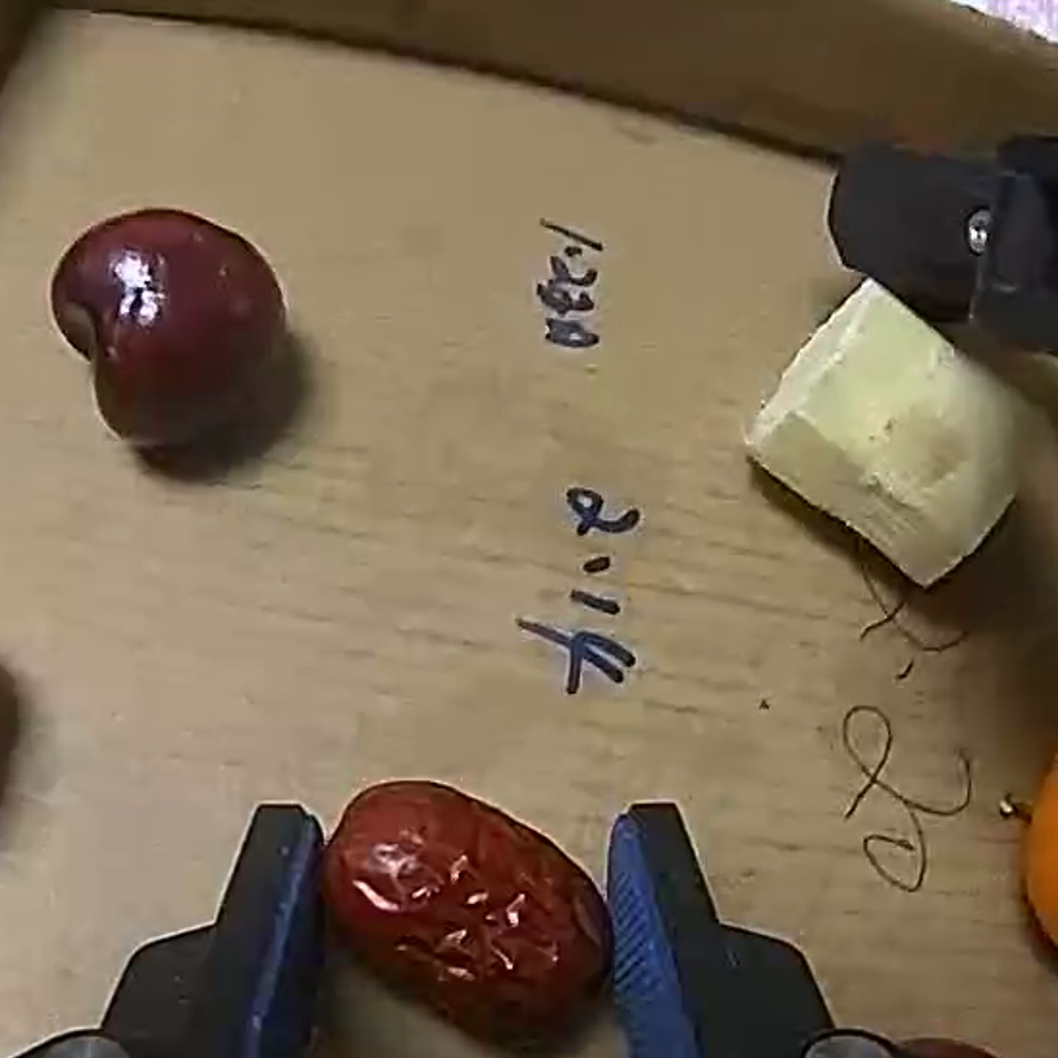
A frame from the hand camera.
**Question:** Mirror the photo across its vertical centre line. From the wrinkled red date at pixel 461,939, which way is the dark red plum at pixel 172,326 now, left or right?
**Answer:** right

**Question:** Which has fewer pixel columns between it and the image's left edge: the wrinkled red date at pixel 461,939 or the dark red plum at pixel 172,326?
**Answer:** the dark red plum

